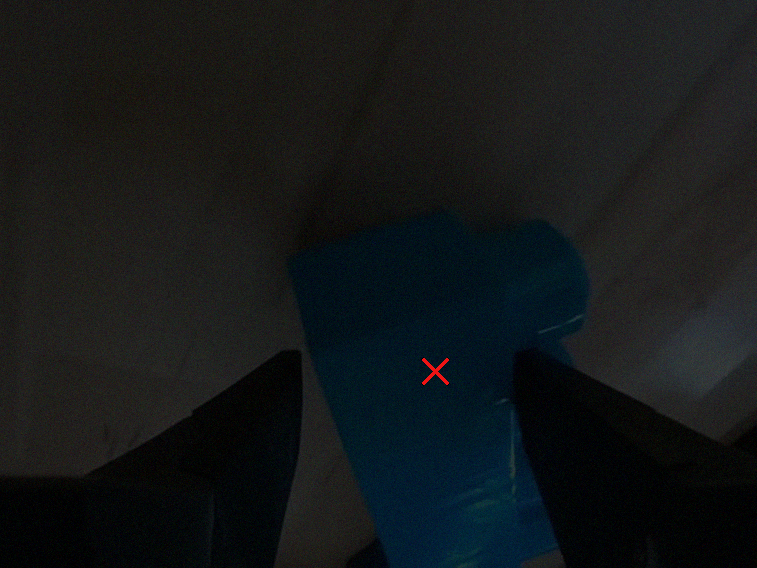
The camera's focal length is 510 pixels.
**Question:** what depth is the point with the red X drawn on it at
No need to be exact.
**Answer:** 4 in

